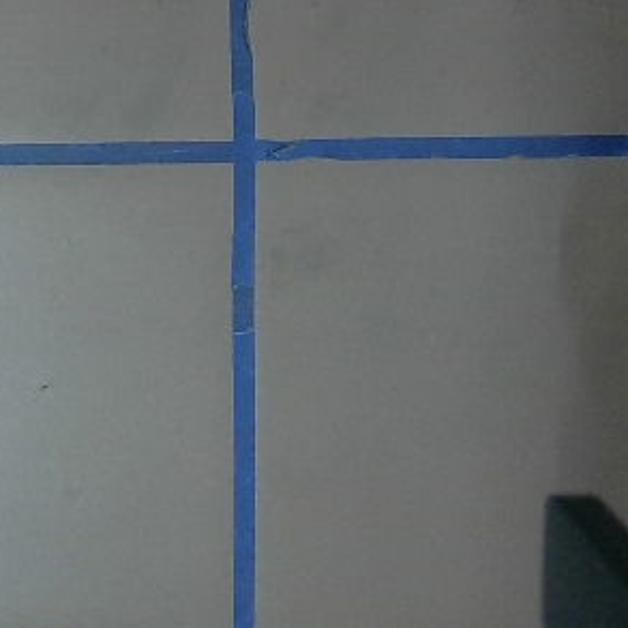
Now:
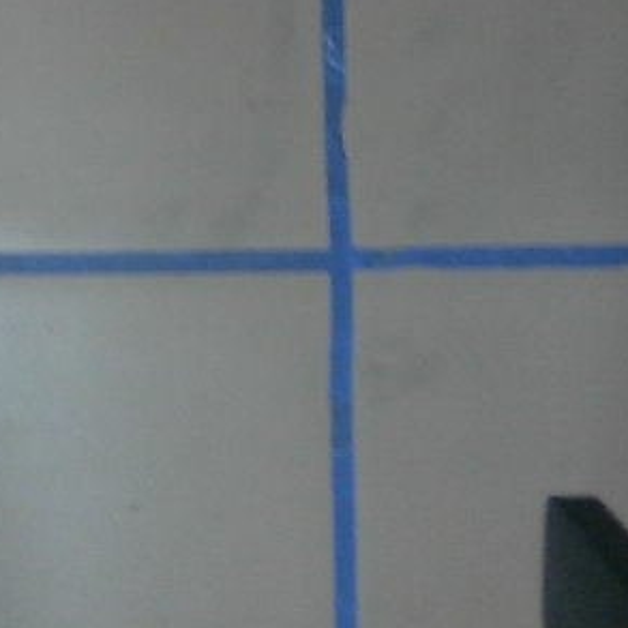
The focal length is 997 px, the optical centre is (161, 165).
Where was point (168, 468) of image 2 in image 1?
[78, 352]
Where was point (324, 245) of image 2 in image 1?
[229, 137]
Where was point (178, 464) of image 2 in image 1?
[89, 348]
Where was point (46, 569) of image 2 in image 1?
out of view
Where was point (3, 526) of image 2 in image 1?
out of view
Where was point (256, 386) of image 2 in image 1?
[163, 273]
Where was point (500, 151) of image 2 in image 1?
[397, 46]
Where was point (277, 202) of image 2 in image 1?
[184, 95]
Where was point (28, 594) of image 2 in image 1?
out of view
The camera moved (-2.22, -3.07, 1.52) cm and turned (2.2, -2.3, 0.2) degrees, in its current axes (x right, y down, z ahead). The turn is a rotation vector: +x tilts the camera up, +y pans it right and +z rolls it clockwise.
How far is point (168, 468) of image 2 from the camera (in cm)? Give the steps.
Same point in image 1: (78, 352)
Lens distortion: small
Without the rotation = (78, 352) rotated by (-2.2, 2.3, -0.2) degrees = (118, 392)
Shift in y = 392 - 468 = -76 px
Pixels from centre = 392 - 165 = 227 px
Depth = (focal length × move down - pixels from centre × move ahead) / shift = (997 × (-3.07) - 227 × 1.52) / (-76) = (-3060.79 - 345.04) / (-76) = -3405.83 / (-76) = 44.8 cm
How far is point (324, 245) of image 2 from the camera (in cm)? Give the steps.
Same point in image 1: (229, 137)
Lens distortion: small
Without the rotation = (229, 137) rotated by (-2.2, 2.3, -0.2) degrees = (269, 175)
Shift in y = 175 - 245 = -70 px
Pixels from centre = 175 - 165 = 10 px
Depth = (focal length × move down - pixels from centre × move ahead) / shift = (997 × (-3.07) - 10 × 1.52) / (-70) = (-3060.79 - 15.2) / (-70) = -3075.99 / (-70) = 43.9 cm
